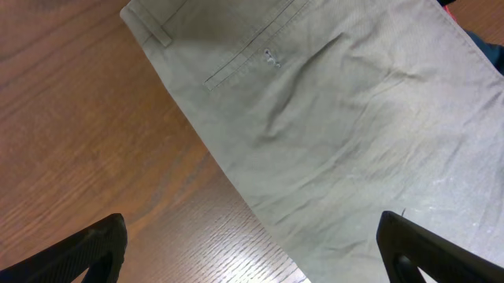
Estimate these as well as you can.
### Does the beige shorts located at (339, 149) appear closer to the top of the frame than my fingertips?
Yes.

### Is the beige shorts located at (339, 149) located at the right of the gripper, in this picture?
yes

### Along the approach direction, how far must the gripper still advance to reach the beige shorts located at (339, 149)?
0.159 metres in the pointing direction.

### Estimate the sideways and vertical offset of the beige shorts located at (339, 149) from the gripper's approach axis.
It's 0.089 metres to the right and 0.044 metres down in the gripper's frame.

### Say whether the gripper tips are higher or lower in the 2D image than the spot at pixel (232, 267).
In the 2D image, the gripper tips appear higher than the spot at pixel (232, 267).

